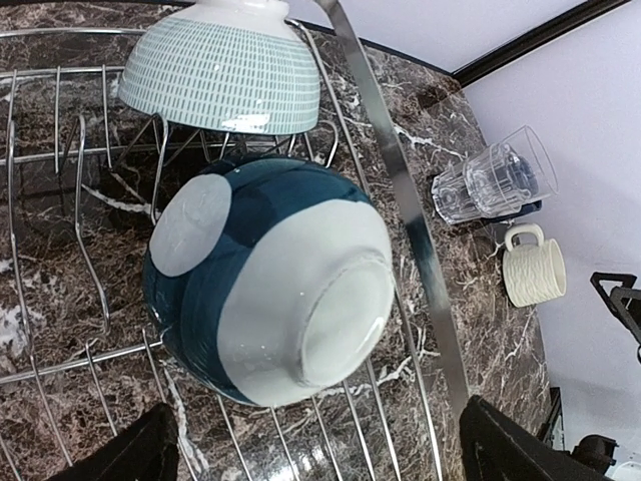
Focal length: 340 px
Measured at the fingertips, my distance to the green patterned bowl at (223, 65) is one hundred thirty-five millimetres.
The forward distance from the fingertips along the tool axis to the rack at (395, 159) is one hundred eighteen millimetres.
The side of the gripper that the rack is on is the right.
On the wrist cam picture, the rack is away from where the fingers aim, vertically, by fifty-five millimetres up.
